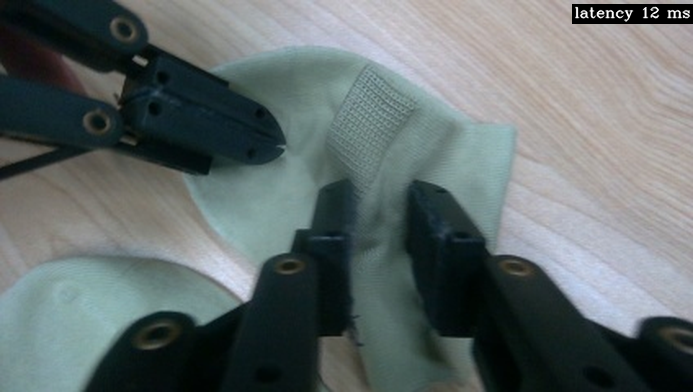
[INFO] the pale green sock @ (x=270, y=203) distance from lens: 0.114 m
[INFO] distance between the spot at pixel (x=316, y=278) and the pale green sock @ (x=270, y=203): 0.054 m
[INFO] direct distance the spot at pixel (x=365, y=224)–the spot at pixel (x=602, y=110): 0.099 m
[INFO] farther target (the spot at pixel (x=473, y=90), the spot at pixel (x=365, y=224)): the spot at pixel (x=473, y=90)
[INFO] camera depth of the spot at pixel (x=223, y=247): 0.114 m
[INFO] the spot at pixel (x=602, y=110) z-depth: 0.126 m
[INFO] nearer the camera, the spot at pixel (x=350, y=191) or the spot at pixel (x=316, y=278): the spot at pixel (x=316, y=278)
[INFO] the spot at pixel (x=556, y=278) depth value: 0.112 m
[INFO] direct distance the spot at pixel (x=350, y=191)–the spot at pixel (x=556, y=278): 0.073 m
